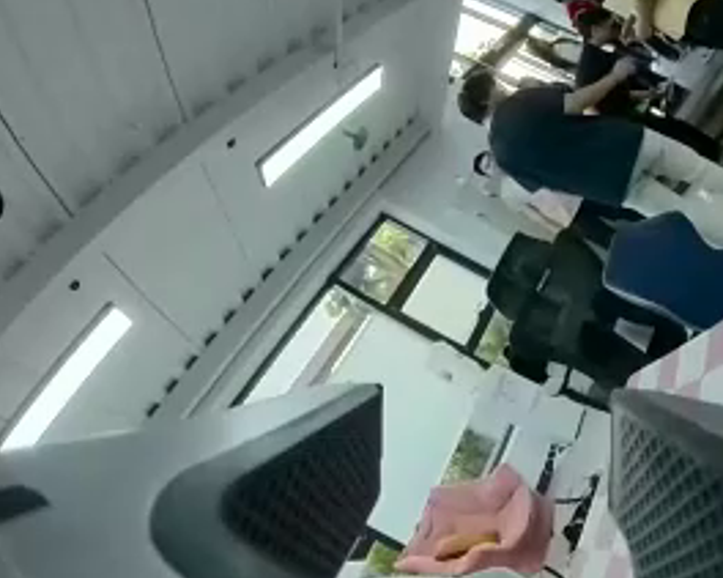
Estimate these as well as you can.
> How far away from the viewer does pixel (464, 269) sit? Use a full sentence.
The distance between the lens and pixel (464, 269) is 166.5 in.
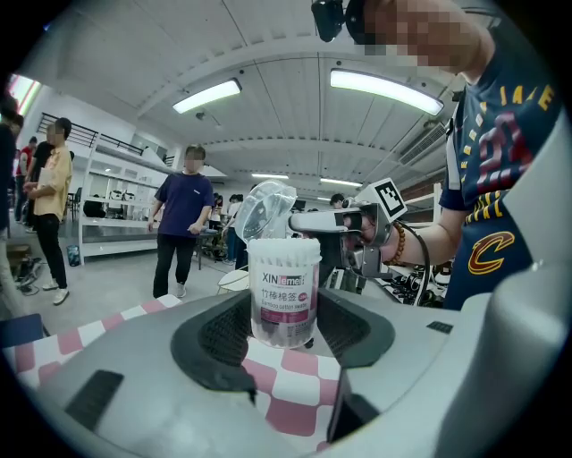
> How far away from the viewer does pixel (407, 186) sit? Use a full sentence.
The distance between the lens and pixel (407, 186) is 116.4 in.
